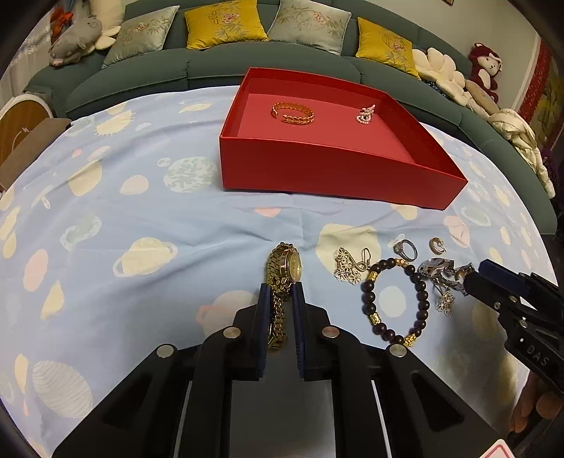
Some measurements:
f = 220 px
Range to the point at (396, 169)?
15.5 centimetres.
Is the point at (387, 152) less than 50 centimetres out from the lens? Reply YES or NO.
YES.
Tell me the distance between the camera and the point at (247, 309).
9.5 centimetres.
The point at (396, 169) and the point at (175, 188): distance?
18.5 centimetres.
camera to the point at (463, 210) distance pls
21.1 centimetres.
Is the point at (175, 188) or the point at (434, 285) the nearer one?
The point at (434, 285).
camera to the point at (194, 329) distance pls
11.0 centimetres.
